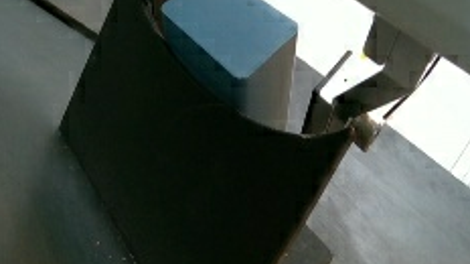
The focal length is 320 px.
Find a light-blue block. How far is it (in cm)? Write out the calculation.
Pixel: (229, 39)
Edges: (168, 0), (291, 82)
Apparent size = √((291 − 168)² + (82 − 0)²) = 148 px
Real size ≈ 5.7 cm
Depth = focal length × real size ÷ apparent size = 320 × 5.7 ÷ 148 = 12.3 cm
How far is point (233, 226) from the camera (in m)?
0.105
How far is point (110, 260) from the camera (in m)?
0.114
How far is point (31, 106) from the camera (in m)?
0.158
